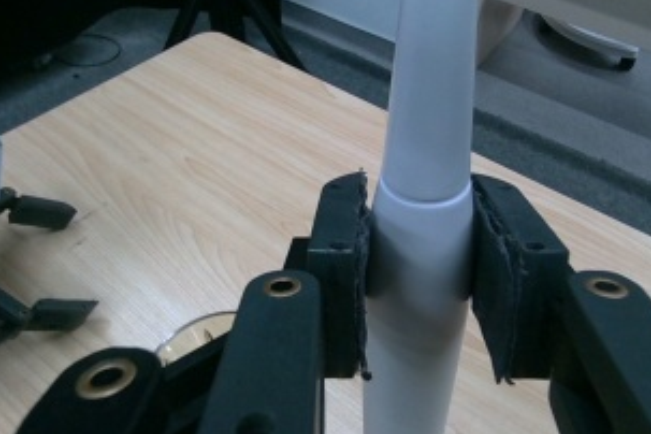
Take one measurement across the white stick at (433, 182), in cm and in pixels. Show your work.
True size ≈ 1.7 cm
Endpoints: (379, 180), (471, 185)
Size in the image = √((471 - 379)² + (185 - 180)²) = 92 px
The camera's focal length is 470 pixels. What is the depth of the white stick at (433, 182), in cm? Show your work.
Depth = focal length · true size / size in the image = 470 · 1.7 / 92 = 8.7 cm
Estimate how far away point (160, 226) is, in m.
0.391
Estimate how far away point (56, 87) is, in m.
1.404
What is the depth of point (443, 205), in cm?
8.5
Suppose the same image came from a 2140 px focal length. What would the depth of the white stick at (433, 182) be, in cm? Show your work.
Depth = focal length · true size / size in the image = 2140 · 1.7 / 92 = 39.5 cm
